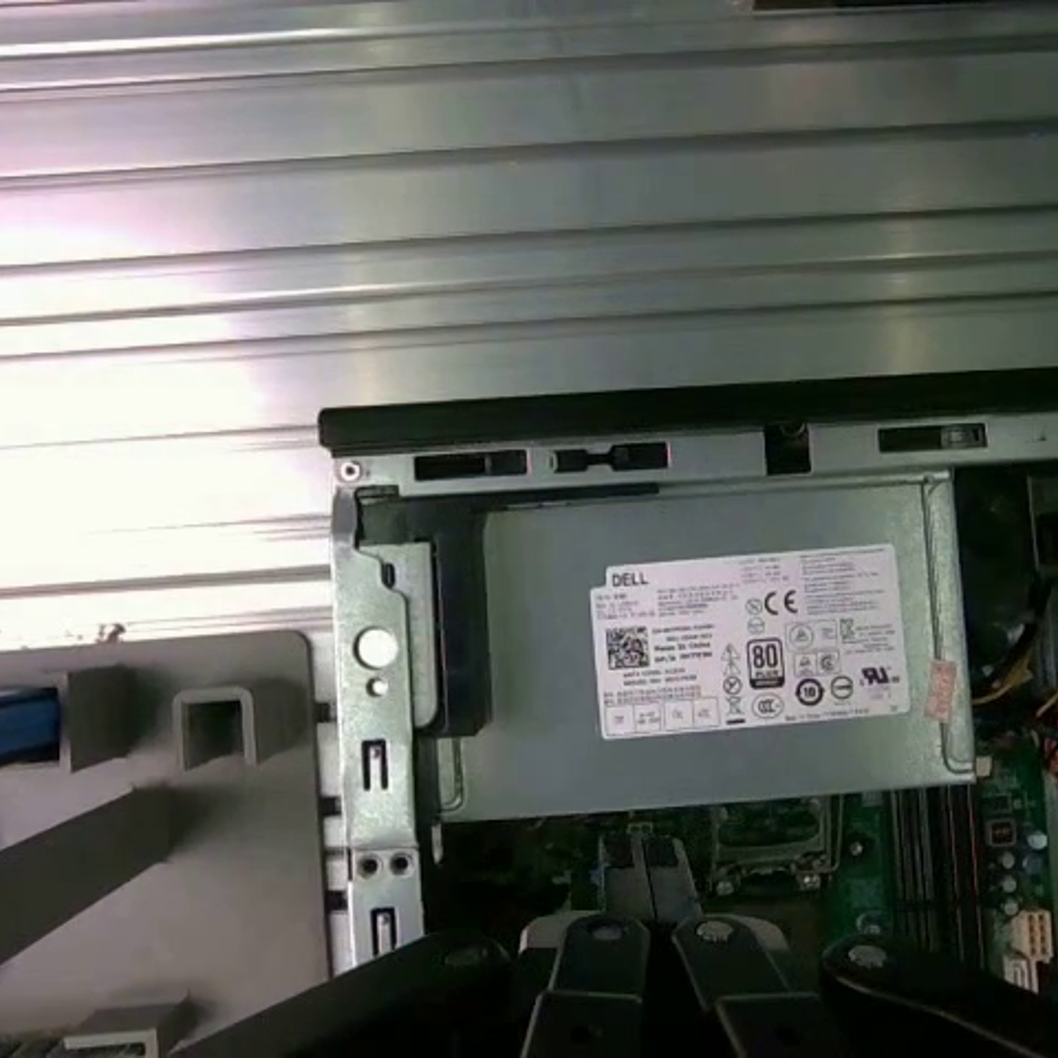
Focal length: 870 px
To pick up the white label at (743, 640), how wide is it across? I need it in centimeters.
About 4.3 centimeters, judging by the image.
